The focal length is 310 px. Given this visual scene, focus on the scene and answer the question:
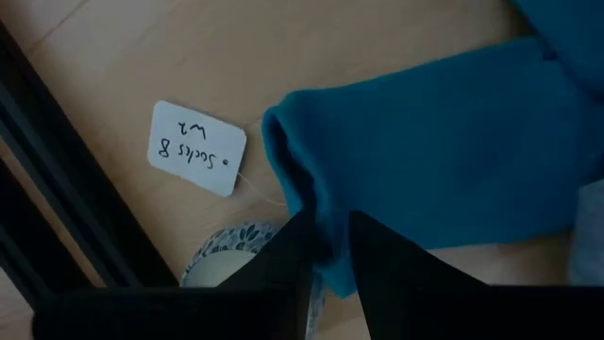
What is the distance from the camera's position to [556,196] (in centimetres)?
11.3

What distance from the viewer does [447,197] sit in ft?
0.389

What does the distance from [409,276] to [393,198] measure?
0.200ft

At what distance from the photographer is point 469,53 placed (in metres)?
0.109

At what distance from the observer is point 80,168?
151mm

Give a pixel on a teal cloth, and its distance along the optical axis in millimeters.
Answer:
(434, 161), 116 millimeters

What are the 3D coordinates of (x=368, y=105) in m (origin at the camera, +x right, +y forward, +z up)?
(0.024, 0.115, 0.026)

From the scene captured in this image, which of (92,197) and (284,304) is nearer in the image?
(284,304)

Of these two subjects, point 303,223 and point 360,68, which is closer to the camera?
point 303,223

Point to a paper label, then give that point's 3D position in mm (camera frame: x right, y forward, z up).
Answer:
(196, 149), at (-49, 138, 11)

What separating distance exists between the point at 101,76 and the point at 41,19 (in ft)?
0.129

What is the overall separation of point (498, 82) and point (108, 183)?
180mm

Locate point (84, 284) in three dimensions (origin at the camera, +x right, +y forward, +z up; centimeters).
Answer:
(-13.0, 17.9, -6.6)

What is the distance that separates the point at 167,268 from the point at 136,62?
0.104 metres

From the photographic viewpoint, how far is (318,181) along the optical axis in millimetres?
106

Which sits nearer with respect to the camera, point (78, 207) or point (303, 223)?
point (303, 223)

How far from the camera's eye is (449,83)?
0.109 metres

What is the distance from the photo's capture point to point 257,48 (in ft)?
0.407

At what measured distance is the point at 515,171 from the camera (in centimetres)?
11.3
